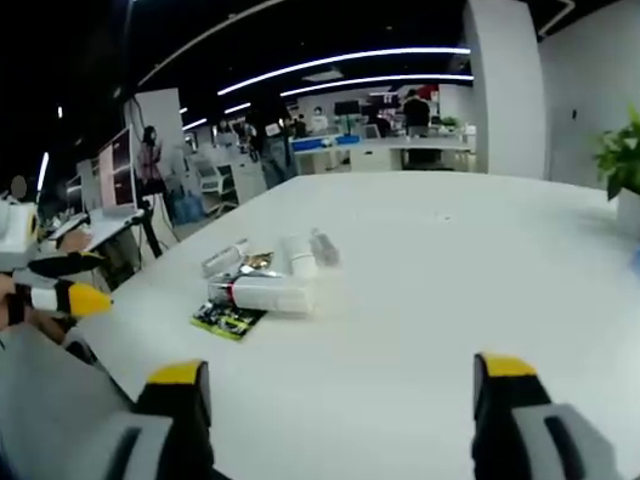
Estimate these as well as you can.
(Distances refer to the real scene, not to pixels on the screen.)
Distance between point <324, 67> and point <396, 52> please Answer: About 72.1 inches
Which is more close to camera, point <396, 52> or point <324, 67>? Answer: Point <396, 52>
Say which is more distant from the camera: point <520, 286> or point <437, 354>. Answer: Point <520, 286>
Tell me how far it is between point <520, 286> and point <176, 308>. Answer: About 22.2 inches
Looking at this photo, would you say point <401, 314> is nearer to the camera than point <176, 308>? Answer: Yes
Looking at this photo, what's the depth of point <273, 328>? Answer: About 12.5 inches
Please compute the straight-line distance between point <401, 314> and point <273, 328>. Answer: About 6.6 inches
